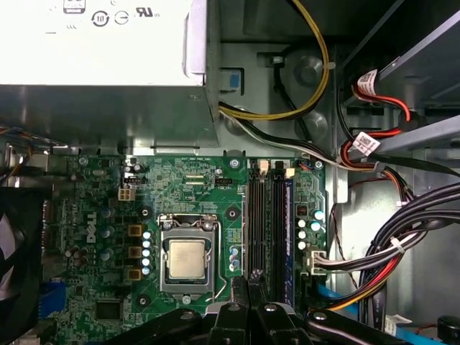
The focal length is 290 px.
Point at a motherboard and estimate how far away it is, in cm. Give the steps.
Position in the image: (155, 233)
Edge pixels: (57, 249), (312, 252)
Size in pixels = sqrt((312 - 57)**2 + (252 - 249)**2) = 255 px
Actual size ~ 21.5 cm
Depth = focal length * actual size / size in pixels = 290 * 21.5 / 255 = 24.5 cm
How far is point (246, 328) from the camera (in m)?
0.09
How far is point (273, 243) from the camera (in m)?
0.24
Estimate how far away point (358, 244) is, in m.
0.26
